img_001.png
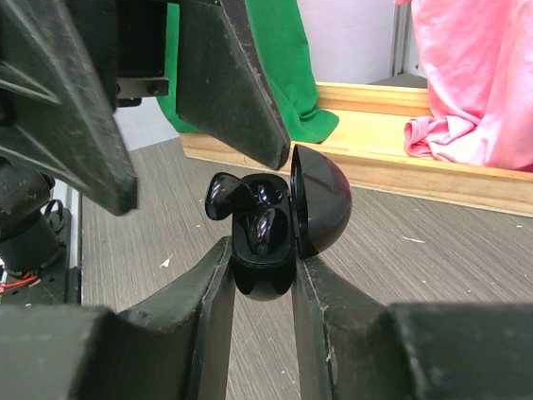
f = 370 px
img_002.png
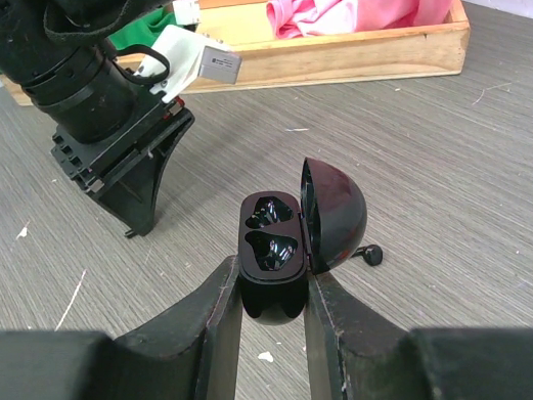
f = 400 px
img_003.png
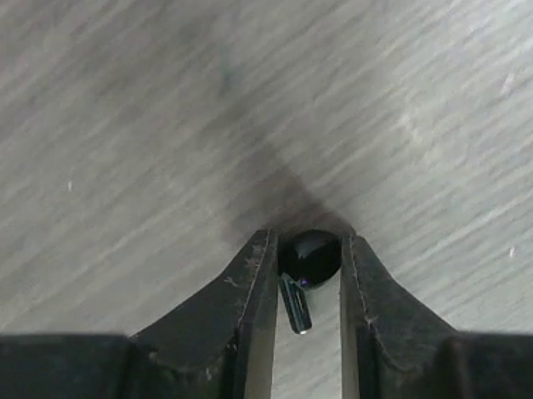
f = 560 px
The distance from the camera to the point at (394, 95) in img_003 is 129 mm.
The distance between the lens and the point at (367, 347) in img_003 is 76 mm.
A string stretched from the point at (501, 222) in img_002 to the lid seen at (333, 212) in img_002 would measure 259 mm.
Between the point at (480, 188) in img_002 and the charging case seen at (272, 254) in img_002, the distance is 280 mm.
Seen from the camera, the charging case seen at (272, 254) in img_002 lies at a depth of 122 mm.
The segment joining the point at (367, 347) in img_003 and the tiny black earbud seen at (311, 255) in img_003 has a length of 69 mm.
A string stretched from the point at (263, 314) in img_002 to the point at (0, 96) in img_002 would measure 629 mm.
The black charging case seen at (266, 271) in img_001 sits 112 mm from the camera.
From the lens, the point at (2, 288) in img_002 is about 355 mm away.
